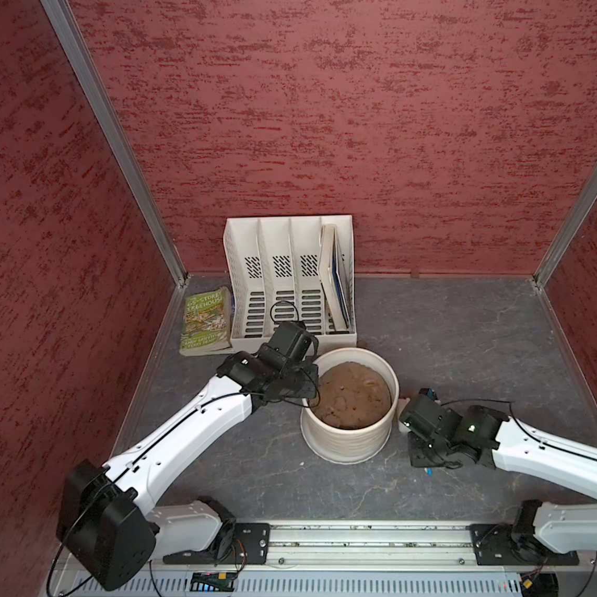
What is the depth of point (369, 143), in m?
0.926
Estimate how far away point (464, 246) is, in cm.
118.6
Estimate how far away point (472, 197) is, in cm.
104.7
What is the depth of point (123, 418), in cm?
97.1
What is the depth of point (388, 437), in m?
0.874
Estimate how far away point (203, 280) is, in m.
1.225
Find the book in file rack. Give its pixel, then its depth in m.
(332, 264), 0.916 m
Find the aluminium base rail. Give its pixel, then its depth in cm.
(290, 547), 76.7 cm
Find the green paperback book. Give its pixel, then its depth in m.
(206, 322), 1.065 m
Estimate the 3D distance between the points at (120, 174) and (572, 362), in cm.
133.1
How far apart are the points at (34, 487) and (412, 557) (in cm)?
72.0
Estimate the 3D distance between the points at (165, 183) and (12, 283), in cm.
48.3
